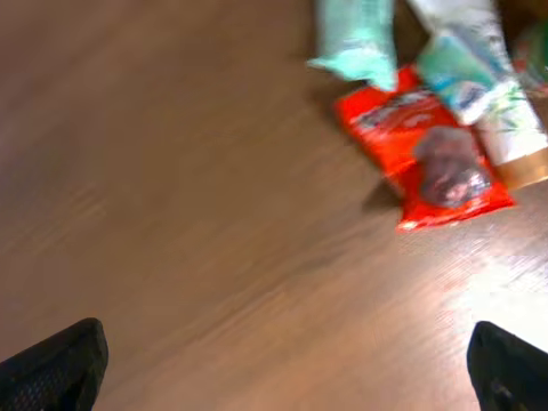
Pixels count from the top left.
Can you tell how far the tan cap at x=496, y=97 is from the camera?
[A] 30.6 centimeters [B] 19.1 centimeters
A
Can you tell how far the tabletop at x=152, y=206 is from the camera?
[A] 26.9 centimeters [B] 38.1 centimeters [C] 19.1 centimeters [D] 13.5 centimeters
B
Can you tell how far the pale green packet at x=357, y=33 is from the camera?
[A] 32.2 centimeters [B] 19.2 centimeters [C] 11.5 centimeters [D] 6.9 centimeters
A
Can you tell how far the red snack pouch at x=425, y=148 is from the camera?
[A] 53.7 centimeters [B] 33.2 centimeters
B
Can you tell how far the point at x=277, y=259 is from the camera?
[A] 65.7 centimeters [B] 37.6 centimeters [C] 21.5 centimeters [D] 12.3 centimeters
B
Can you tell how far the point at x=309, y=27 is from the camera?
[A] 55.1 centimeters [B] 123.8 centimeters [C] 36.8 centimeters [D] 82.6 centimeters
C
